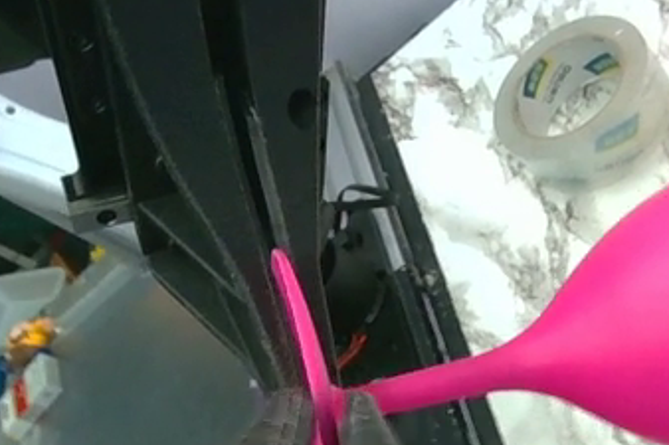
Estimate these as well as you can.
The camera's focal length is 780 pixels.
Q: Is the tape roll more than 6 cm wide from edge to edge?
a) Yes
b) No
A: a)
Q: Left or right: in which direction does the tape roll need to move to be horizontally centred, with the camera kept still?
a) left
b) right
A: a)
